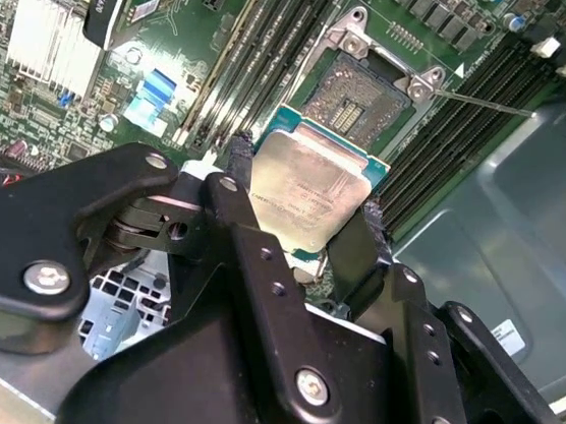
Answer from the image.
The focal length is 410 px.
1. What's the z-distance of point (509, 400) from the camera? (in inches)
Maybe 3.6 inches.
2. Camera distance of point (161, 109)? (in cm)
Roughly 23.9 centimetres from the viewpoint.
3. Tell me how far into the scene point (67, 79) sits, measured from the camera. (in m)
Estimated at 0.224 metres.
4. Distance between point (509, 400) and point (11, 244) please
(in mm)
Estimated: 104 millimetres.
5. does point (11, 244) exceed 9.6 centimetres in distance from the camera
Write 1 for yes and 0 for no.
0
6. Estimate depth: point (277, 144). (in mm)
Its depth is about 134 millimetres.
